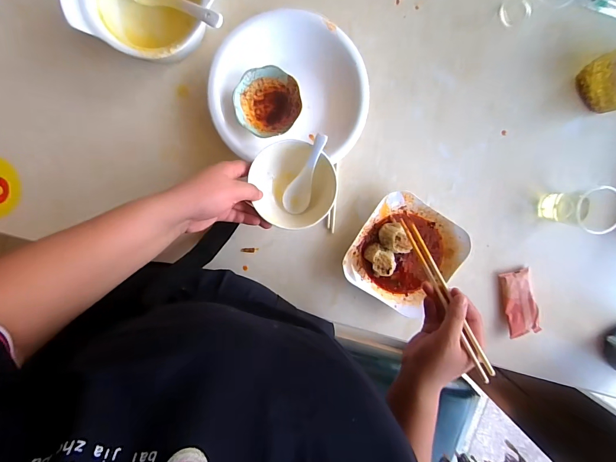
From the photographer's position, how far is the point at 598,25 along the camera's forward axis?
0.503m

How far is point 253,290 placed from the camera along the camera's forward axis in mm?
448

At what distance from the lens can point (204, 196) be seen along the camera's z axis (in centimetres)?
36.4

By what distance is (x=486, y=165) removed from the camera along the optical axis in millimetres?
544

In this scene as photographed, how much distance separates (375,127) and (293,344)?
390 millimetres

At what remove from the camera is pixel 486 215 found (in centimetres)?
55.3

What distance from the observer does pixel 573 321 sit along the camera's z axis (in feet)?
1.967

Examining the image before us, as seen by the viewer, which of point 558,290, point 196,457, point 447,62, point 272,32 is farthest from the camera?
point 558,290

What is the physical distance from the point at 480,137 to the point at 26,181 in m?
0.710

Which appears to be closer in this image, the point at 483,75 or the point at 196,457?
the point at 196,457

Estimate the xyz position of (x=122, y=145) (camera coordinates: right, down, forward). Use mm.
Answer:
(-278, -128, 498)

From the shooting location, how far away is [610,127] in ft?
1.712

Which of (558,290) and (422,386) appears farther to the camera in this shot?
(558,290)

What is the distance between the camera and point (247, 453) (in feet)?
0.561

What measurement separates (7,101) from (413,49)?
615mm

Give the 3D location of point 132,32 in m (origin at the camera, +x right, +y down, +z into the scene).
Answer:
(-0.252, -0.285, 0.478)

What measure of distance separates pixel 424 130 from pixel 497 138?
0.118 metres

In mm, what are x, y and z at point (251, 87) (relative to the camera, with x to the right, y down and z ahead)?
(-81, -207, 480)

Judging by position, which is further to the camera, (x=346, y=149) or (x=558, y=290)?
(x=558, y=290)

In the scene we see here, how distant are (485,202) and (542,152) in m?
0.121

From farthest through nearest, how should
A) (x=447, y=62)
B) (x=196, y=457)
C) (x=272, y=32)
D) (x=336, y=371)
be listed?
1. (x=447, y=62)
2. (x=272, y=32)
3. (x=336, y=371)
4. (x=196, y=457)

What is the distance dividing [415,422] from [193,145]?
1.590 feet

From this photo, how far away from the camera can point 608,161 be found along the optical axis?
21.10 inches
